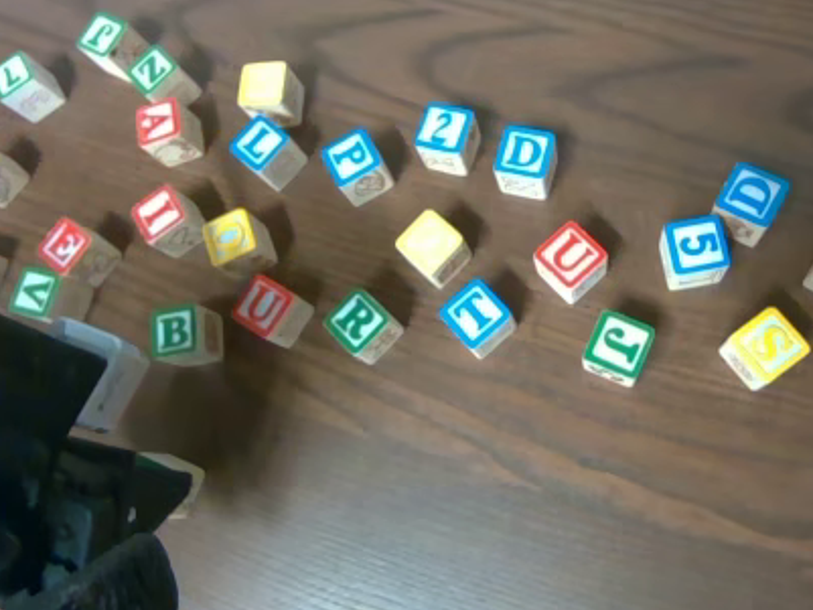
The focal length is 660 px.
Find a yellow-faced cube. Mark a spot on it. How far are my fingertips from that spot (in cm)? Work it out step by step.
Where the fingertips would meet: pixel (484, 570), depth ~ 9.5 cm
Yellow-faced cube: pixel (765, 345), depth ~ 33.4 cm
Ahead = object depth - fingertip depth = 33.4 - 9.5 = 23.9 cm
Right of the fingertips ~ 14.2 cm
Down from the fingertips ~ -2.6 cm
Total distance = sqrt(ahead**2 + right**2 + down**2) = sqrt(23.9**2 + 14.2**2 + (-2.6)**2) = 27.9 cm
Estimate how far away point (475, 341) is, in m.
0.359
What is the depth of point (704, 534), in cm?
34.6
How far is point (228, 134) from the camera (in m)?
0.452
